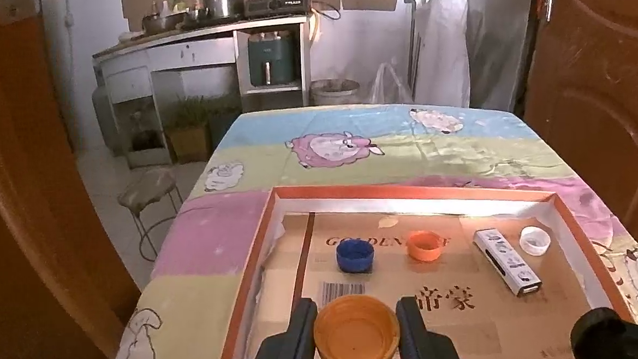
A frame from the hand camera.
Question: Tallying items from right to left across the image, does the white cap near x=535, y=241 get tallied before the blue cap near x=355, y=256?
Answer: Yes

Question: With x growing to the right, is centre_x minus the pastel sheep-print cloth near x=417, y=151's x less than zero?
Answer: Yes

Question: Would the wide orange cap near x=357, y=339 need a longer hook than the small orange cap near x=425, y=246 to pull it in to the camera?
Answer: No

